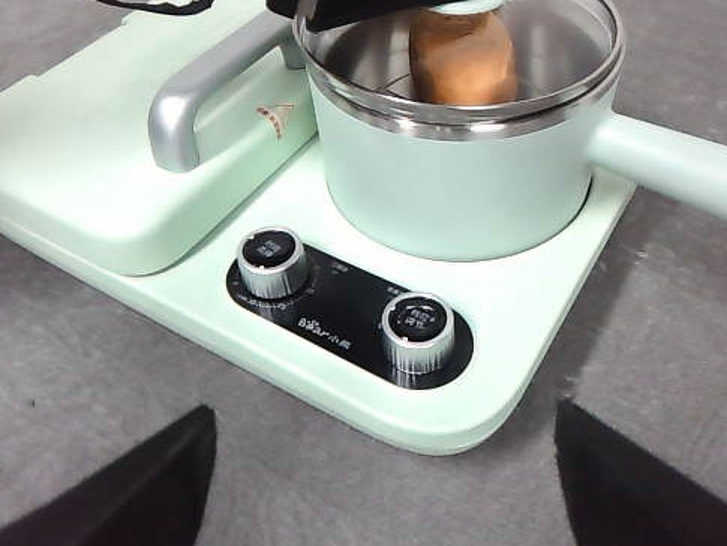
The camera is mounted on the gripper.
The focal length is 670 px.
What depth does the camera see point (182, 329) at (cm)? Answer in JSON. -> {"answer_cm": 35.5}
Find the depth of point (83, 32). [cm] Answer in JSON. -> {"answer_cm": 64.4}
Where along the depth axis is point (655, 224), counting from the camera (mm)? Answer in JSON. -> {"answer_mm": 433}
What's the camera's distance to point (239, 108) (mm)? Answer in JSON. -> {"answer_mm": 381}
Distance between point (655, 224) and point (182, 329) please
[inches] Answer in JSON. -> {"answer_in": 11.8}
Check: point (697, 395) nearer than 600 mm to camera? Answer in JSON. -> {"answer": true}
